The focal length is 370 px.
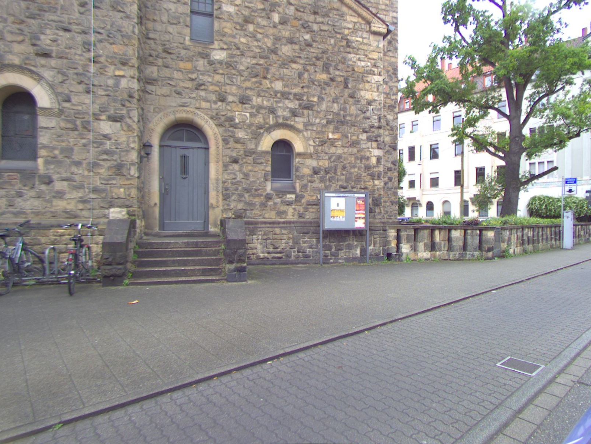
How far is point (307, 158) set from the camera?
33.8 ft

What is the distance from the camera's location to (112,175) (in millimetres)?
8147

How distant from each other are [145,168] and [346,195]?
17.3 feet

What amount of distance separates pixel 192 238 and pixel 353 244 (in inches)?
174

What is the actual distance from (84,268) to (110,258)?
1.33 meters

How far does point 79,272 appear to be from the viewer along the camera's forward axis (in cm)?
682

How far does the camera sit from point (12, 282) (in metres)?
6.66

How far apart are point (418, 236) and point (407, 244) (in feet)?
1.58

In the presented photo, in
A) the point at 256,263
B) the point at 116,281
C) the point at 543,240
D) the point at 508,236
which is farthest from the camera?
the point at 543,240

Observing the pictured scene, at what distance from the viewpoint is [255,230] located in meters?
9.84

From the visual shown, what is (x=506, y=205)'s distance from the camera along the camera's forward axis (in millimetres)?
24831

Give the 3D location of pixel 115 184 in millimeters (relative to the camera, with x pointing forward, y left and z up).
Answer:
(8157, 3896, 782)

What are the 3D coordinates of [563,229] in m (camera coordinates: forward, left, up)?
(16.60, -12.58, -0.36)

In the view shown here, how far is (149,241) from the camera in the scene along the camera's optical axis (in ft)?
29.0

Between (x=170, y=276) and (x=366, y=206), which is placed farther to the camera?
(x=366, y=206)

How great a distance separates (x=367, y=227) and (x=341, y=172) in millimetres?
1697

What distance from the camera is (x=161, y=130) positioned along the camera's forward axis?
9.42m

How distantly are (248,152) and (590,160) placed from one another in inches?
1519

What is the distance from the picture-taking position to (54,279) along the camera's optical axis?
7.66 metres

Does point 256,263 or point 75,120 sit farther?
point 256,263

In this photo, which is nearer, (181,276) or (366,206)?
(181,276)

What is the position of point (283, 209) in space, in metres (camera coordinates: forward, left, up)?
(10.14, 0.32, 0.34)

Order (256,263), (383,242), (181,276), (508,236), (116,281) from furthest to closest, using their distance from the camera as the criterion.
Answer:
(508,236) → (383,242) → (256,263) → (181,276) → (116,281)
